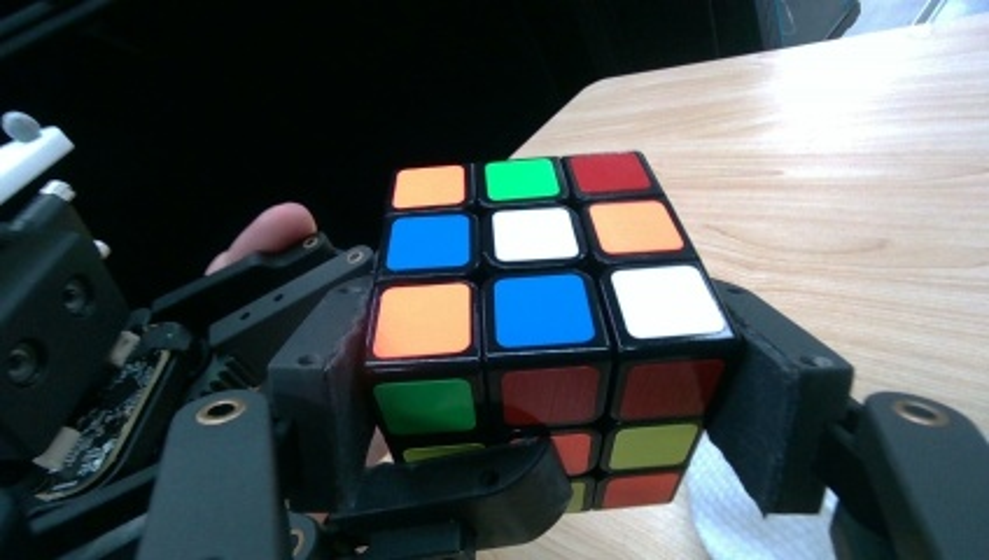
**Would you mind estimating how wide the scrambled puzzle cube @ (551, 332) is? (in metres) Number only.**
0.055

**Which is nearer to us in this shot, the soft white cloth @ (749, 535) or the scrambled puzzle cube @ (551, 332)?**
scrambled puzzle cube

